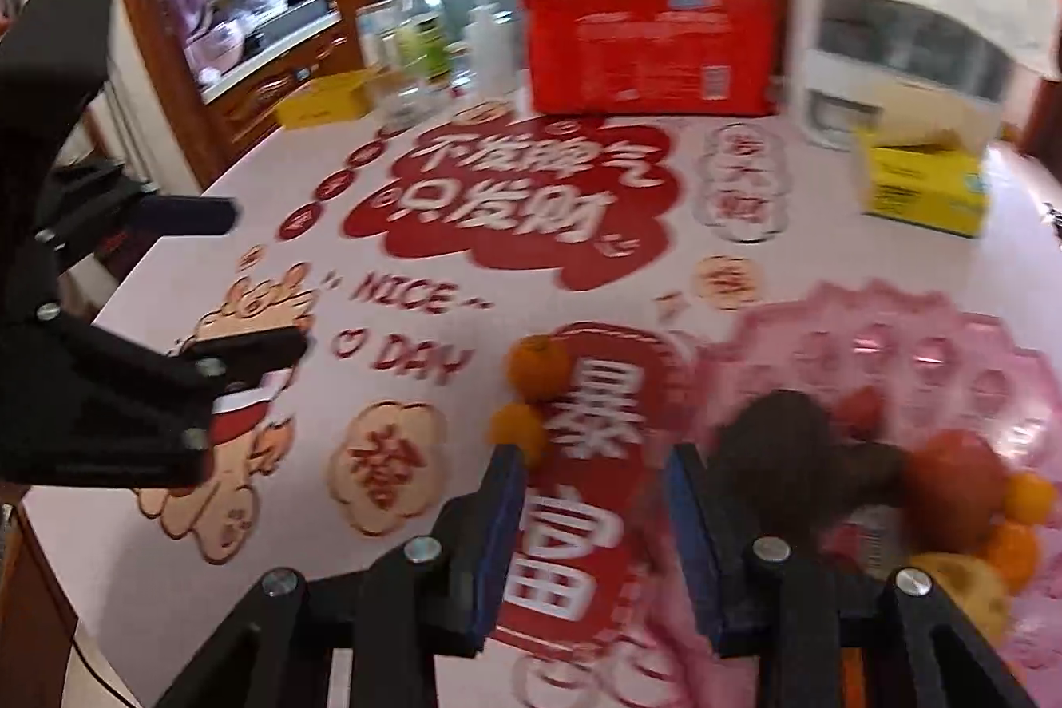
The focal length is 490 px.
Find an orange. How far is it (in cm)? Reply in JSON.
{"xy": [536, 365], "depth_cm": 27.6}
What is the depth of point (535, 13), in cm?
44.7
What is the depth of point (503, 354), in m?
0.320
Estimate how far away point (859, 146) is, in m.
0.406
